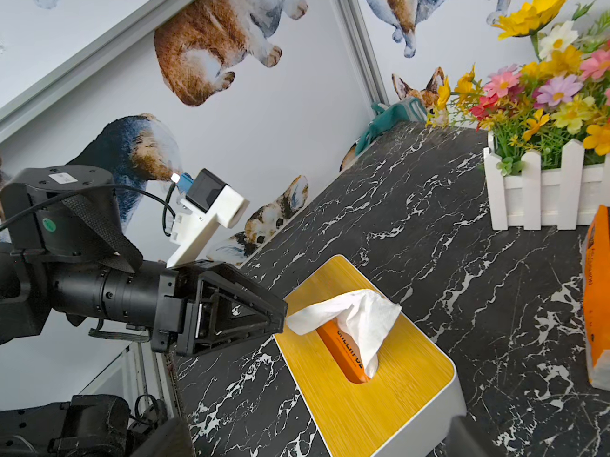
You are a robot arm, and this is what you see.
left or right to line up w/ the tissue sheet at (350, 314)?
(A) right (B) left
(A) right
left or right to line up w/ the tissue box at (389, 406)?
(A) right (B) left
(A) right
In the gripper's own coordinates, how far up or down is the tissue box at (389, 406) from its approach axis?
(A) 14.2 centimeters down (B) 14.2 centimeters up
(A) 14.2 centimeters down
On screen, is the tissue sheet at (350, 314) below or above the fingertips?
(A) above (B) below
(A) above
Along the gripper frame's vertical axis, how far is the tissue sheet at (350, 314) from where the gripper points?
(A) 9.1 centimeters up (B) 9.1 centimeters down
(B) 9.1 centimeters down
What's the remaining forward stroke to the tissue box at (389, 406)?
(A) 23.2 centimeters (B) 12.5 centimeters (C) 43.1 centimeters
(B) 12.5 centimeters
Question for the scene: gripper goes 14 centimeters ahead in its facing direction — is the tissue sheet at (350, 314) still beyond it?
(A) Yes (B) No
(A) Yes
